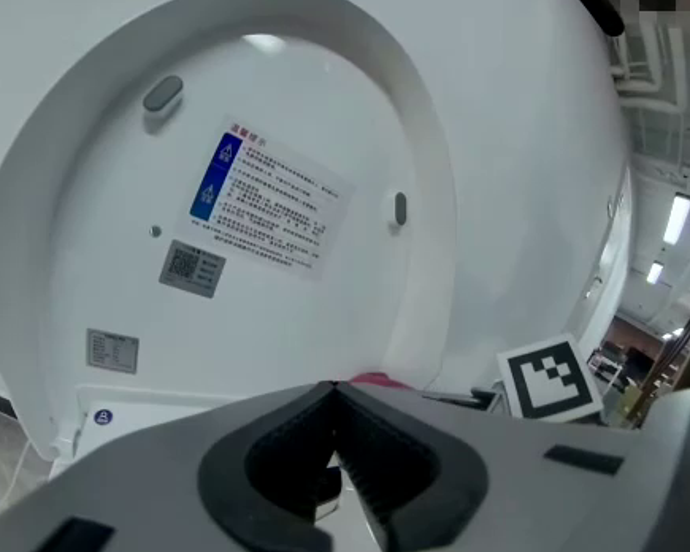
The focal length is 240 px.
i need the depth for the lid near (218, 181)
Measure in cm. roughly 18.0 centimeters
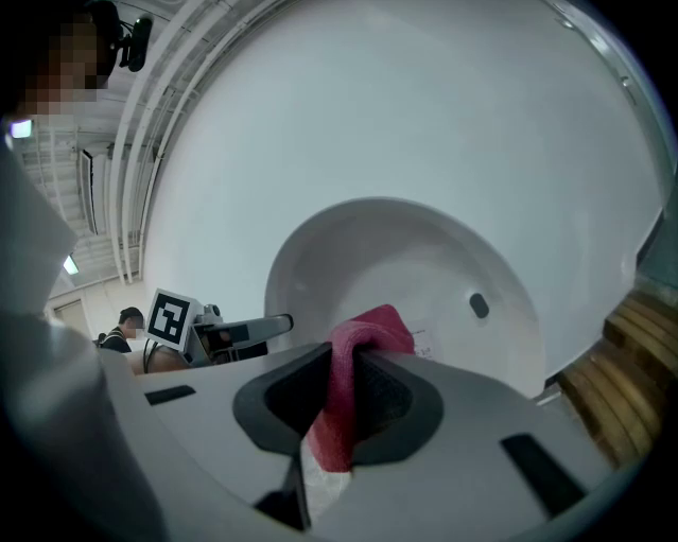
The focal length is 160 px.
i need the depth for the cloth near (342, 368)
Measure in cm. roughly 9.5 centimeters
